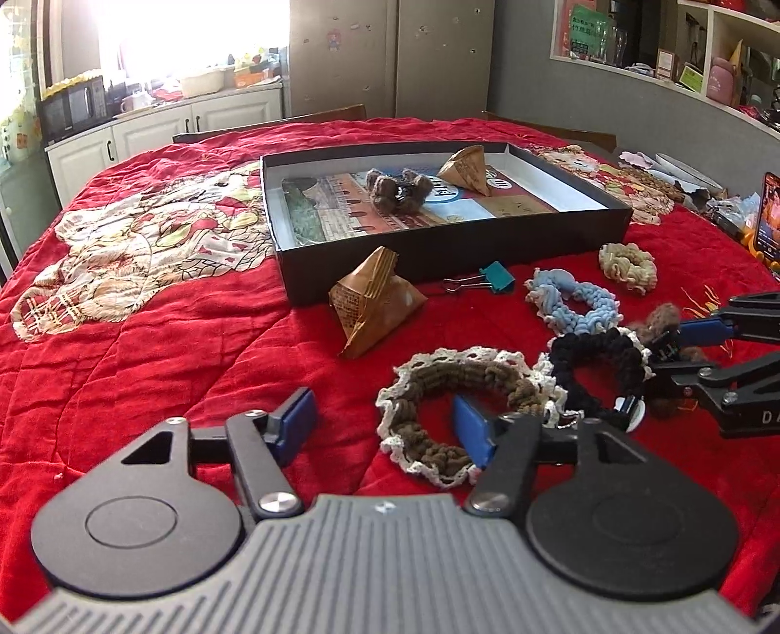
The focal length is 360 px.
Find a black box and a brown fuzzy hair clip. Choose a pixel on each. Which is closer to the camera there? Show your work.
Black box: pixel (488, 239), depth: about 24.0 cm
Brown fuzzy hair clip: pixel (398, 188), depth: about 29.8 cm
Compare the depths: 24.0 < 29.8
Closer: black box
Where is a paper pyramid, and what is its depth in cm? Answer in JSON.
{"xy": [466, 171], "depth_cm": 35.3}
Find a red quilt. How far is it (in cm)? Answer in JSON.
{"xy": [146, 342], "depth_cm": 19.0}
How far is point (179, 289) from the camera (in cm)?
23.0
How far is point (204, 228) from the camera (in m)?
0.291
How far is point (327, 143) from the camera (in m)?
0.518
